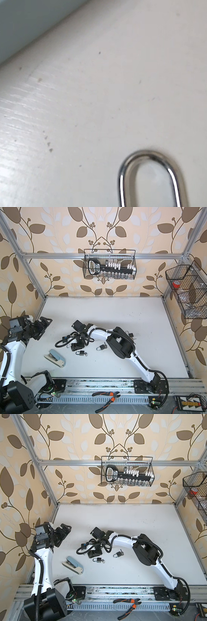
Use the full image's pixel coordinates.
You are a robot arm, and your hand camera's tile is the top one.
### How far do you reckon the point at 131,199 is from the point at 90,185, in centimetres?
1.8 cm

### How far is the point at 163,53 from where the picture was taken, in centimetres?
12.4 cm

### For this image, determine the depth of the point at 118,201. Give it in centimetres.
10.3 cm

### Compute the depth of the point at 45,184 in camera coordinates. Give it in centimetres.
10.6 cm

